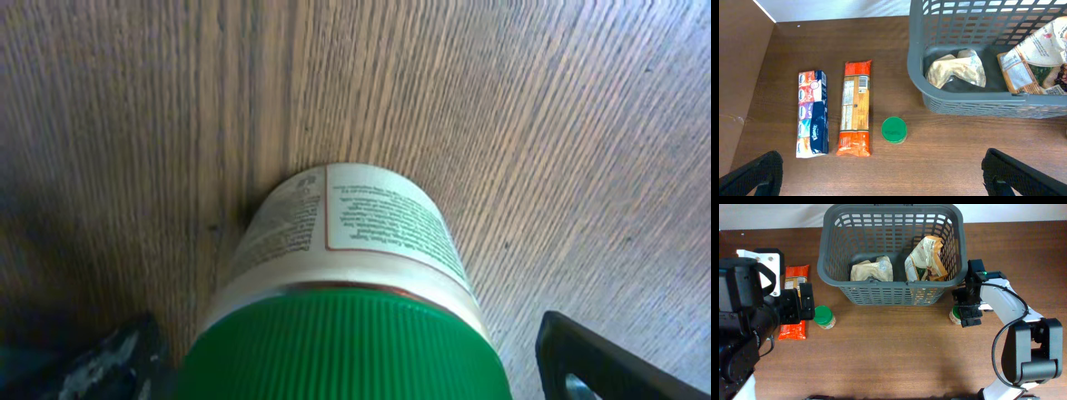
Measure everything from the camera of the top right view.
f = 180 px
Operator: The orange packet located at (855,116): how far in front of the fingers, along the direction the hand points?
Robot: Approximately 382 millimetres.
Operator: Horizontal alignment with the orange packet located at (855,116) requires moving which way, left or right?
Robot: Left, no doubt.
